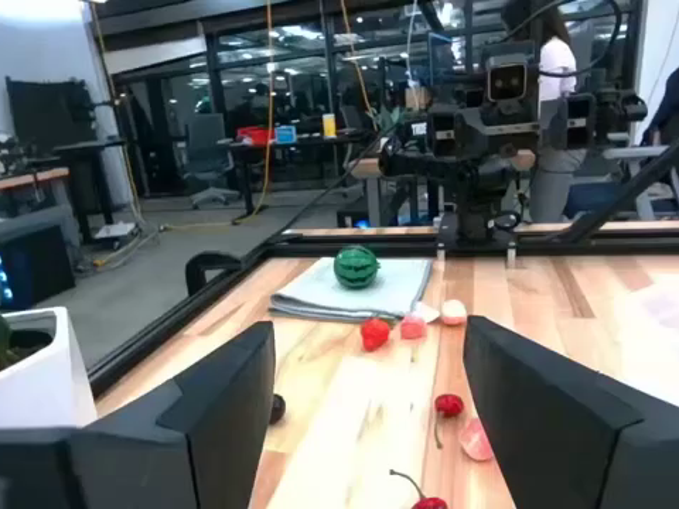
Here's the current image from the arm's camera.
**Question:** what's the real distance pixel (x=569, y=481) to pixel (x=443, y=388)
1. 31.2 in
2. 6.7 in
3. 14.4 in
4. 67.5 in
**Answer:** 3.

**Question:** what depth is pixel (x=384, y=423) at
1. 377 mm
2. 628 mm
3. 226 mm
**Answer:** 1.

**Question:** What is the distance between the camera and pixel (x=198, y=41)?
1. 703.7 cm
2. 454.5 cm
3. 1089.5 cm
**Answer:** 2.

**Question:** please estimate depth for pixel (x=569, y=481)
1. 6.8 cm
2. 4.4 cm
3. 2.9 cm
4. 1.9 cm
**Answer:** 1.

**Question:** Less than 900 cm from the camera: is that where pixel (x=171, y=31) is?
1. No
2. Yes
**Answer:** 2.

